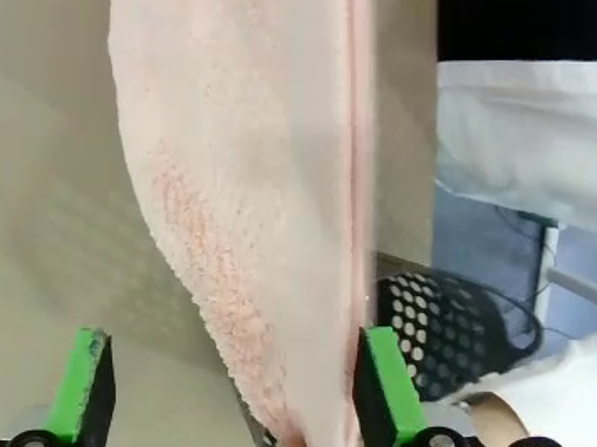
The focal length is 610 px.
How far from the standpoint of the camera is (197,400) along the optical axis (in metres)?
0.65

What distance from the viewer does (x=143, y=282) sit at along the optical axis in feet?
1.93

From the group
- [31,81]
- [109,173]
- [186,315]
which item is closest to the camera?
[31,81]

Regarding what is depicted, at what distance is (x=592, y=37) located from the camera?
0.47 metres

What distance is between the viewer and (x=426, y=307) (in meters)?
0.63

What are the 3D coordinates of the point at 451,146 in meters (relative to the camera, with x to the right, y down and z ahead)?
(0.175, -0.085, 0.669)

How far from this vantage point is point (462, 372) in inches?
23.13

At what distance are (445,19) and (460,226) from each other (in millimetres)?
1331

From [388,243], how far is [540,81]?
256 mm

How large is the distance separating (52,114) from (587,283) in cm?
201.9

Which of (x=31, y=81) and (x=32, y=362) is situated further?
(x=32, y=362)

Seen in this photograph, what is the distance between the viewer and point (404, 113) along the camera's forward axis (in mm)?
655

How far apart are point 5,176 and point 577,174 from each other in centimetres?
52.9

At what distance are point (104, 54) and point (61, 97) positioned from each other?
0.185ft

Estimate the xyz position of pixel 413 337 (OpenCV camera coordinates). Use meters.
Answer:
(0.128, 0.125, 0.654)

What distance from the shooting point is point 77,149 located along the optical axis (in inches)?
20.74

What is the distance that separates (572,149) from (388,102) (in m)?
0.21

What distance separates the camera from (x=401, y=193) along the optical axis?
2.232 feet

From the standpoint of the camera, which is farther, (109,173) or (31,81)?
(109,173)

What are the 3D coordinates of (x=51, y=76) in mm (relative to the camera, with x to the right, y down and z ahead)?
(-219, -132, 499)

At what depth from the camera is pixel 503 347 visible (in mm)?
525

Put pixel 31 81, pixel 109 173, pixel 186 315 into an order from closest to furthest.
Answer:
pixel 31 81 → pixel 109 173 → pixel 186 315

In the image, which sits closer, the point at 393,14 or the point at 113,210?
the point at 113,210
